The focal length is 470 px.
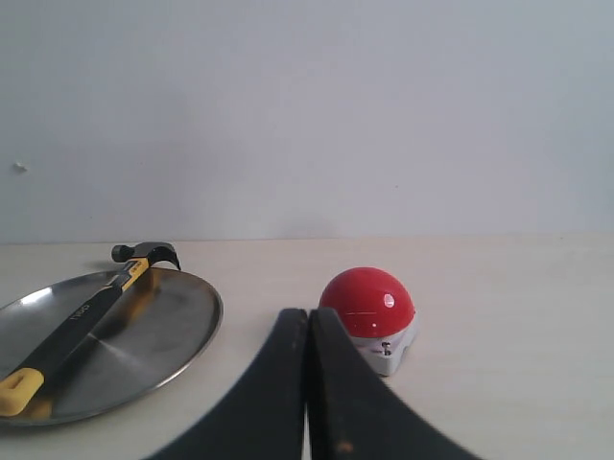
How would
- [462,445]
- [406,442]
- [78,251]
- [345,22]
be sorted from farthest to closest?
1. [78,251]
2. [345,22]
3. [462,445]
4. [406,442]

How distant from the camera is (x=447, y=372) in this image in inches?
17.29

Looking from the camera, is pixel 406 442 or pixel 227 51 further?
pixel 227 51

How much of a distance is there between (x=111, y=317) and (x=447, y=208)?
0.47 meters

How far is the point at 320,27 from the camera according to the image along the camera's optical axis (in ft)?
1.96

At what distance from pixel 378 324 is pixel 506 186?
0.38m

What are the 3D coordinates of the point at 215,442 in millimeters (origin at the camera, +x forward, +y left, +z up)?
(64, 12, -31)

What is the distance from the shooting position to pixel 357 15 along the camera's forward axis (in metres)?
0.59

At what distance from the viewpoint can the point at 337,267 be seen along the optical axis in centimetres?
63.7

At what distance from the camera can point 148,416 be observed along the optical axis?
0.40 m

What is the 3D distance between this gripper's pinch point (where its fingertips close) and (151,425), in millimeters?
336

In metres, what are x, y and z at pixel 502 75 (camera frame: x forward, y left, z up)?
(0.616, -0.254, 0.178)

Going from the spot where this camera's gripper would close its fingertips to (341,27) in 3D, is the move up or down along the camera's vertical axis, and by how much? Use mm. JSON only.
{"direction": "up", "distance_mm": 267}

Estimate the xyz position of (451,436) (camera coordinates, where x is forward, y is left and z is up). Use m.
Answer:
(0.371, -0.113, -0.174)

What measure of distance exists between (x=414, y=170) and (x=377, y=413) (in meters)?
0.63

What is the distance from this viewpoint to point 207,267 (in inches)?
25.67

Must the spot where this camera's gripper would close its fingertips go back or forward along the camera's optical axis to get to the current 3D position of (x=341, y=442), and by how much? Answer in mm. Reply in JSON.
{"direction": "back", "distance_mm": 56}

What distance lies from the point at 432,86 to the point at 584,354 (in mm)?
359

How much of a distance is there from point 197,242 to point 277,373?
2.181 ft

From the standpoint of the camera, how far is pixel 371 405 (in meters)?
0.07

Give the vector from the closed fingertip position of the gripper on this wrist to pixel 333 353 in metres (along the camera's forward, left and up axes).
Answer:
(-0.027, -0.004, 0.006)

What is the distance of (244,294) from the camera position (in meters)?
0.58

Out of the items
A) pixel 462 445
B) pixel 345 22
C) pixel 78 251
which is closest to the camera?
pixel 462 445

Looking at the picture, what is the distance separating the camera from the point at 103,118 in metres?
0.65

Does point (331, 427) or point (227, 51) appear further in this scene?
point (227, 51)

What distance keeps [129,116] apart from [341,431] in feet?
2.15

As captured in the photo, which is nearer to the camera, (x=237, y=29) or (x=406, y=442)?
(x=406, y=442)
